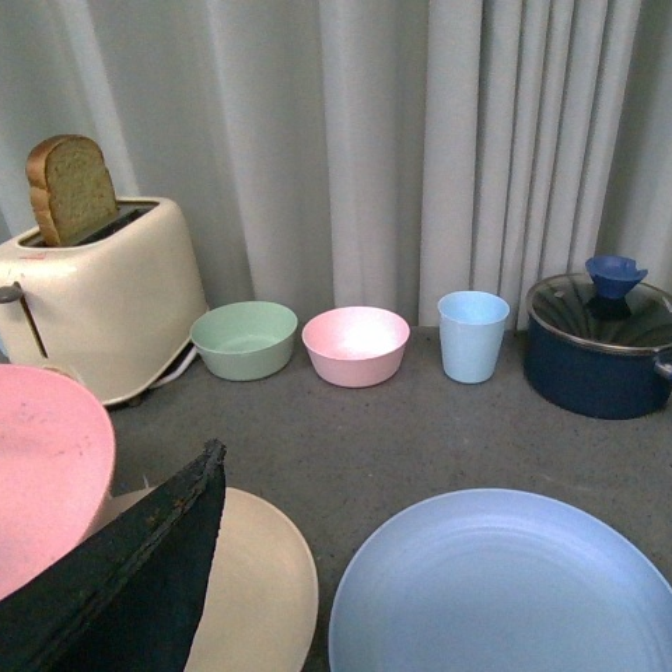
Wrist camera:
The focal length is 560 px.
How far forward is the pink plate at <37, 451>, measured from the fingertips along where the gripper points?
20 cm
How far forward is the light blue plate at <479, 580>, measured from the fingertips along where the gripper points?
18 cm
Relative to the gripper's current aim, how far over and up or down is the light blue plate at <479, 580>?
Right: 4 cm, then down: 27 cm
Could you tell me how far to the left or right the pink plate at <37, 451> is from the fingers?
Left: 25 cm
